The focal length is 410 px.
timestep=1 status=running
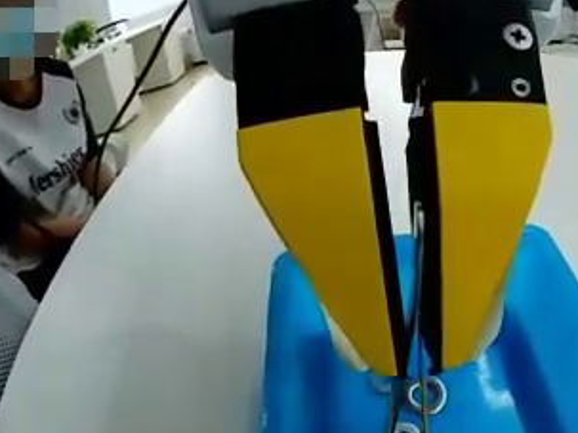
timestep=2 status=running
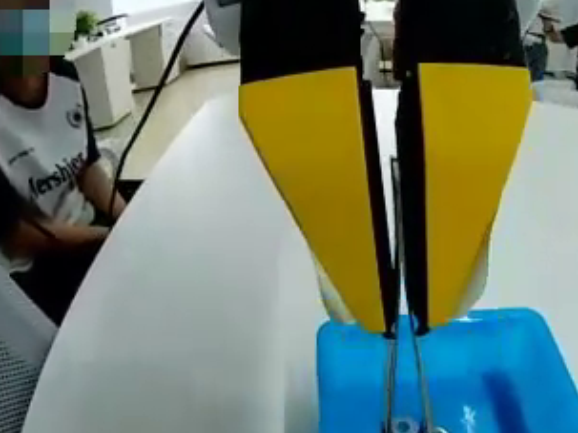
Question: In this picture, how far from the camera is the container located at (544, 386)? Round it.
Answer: 6 inches.

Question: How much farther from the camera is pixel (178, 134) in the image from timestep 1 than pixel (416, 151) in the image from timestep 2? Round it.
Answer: 17 inches.

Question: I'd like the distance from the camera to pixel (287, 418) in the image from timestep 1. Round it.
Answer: 5 inches.

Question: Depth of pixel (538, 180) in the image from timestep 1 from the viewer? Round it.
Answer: 2 inches.

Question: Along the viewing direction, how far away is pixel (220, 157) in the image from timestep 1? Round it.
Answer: 16 inches.

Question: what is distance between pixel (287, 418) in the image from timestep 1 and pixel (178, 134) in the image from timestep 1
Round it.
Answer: 17 inches.

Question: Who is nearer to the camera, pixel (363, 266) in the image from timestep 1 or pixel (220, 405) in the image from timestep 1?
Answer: Pixel (363, 266) in the image from timestep 1.

